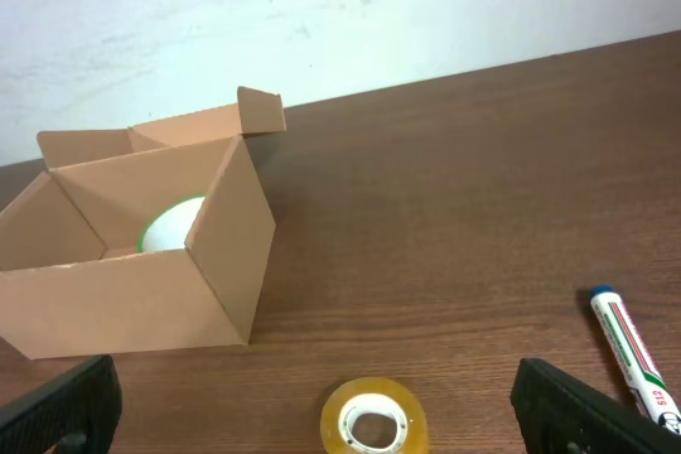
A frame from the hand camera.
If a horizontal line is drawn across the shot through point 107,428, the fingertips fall above it.
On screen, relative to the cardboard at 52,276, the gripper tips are lower.
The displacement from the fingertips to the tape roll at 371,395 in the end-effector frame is 29 mm right, 110 mm down and 97 mm forward.
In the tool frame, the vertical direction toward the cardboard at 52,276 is down.
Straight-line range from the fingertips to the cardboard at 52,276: 232 mm.
